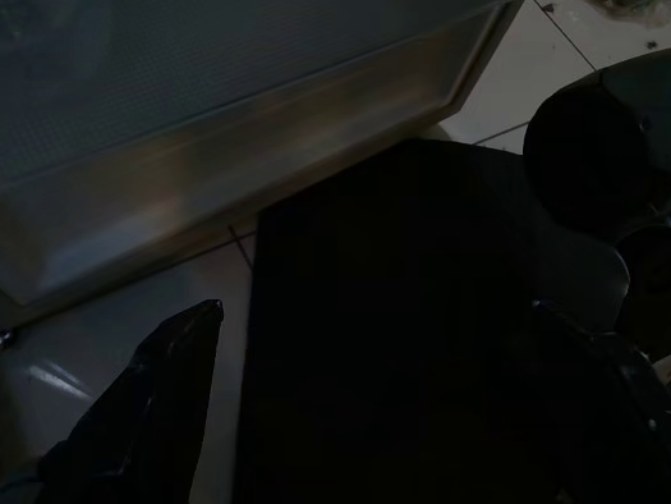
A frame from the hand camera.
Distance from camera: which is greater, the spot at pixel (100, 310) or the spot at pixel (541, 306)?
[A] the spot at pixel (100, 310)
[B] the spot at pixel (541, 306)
[A]

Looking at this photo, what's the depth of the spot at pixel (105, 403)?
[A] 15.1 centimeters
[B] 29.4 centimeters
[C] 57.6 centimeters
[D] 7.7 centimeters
[D]

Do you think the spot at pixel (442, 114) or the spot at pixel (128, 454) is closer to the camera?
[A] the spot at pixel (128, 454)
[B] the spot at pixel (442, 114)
[A]

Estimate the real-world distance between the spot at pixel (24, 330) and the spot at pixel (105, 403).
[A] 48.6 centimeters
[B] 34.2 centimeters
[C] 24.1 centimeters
[A]

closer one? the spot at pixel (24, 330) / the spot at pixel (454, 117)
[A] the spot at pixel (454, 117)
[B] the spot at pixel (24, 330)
[B]

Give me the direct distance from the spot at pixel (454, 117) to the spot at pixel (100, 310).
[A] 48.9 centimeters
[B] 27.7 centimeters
[A]

